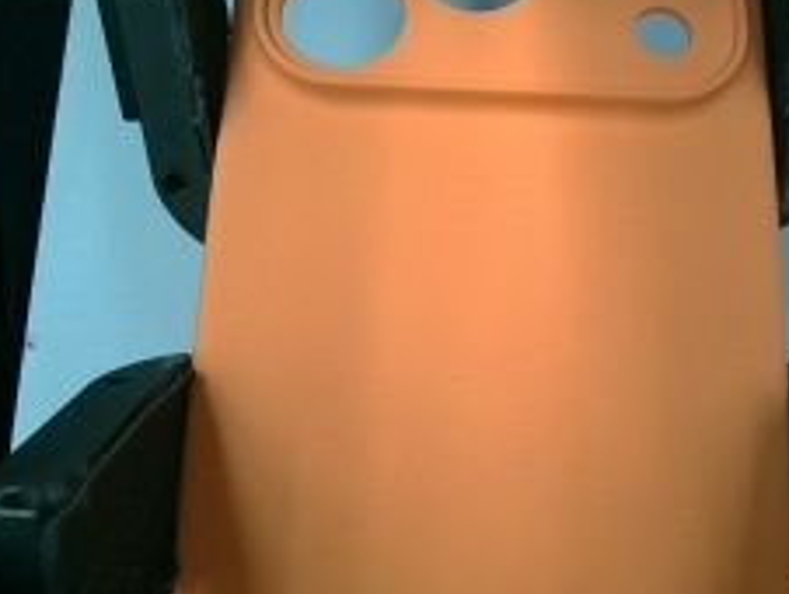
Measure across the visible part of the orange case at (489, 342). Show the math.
Physical size ~ 6.5 cm
Edge pixels: (197, 342), (780, 342)
Size in the image = 780 - 197 = 583 px
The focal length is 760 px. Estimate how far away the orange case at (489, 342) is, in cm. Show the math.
Distance from the camera = focal length * physical size / size in the image = 760 * 6.5 / 583 = 8.5 cm
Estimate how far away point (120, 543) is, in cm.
6.6
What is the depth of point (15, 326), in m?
0.27
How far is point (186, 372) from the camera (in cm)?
8.3
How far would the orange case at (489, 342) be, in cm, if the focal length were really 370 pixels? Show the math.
Distance from the camera = focal length * physical size / size in the image = 370 * 6.5 / 583 = 4.1 cm
